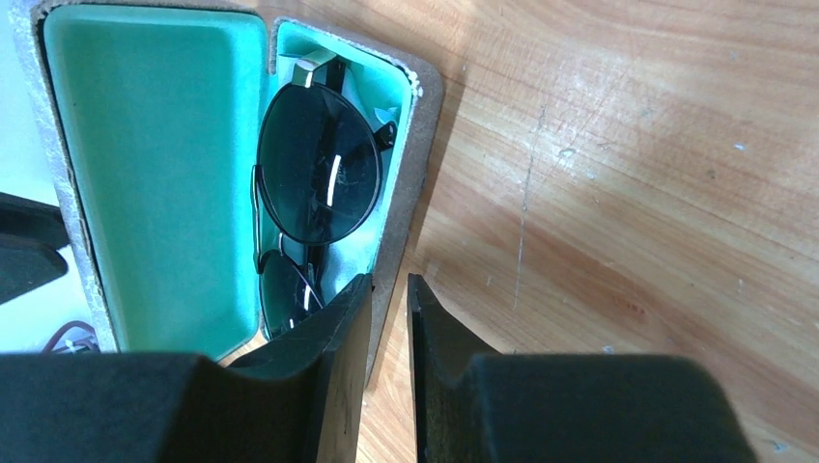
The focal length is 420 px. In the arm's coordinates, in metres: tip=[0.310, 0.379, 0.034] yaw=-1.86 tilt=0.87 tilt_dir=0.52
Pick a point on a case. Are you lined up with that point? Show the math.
Case: at (155, 79)
Going straight down, the gripper lands at: (396, 280)
Offset right in the picture ≈ -0.056 m
Offset up in the picture ≈ 0.070 m
Picture right, in the arm's axes = (cos(yaw), sin(yaw)) = (cos(-1.86), sin(-1.86)) = (-0.285, -0.958)
Picture up, in the arm's axes = (-sin(yaw), cos(yaw)) = (0.958, -0.285)
Move = offset right · picture right + offset up · picture up = -0.056 · (-0.285, -0.958) + 0.070 · (0.958, -0.285) = (0.083, 0.034) m
Goal = tip + move = (0.310, 0.379) + (0.083, 0.034) = (0.393, 0.413) m
Distance to move = √(0.083² + 0.034²) = 0.090 m
Lined up (within 0.02 m)? 0.090 ≥ 0.02, so no
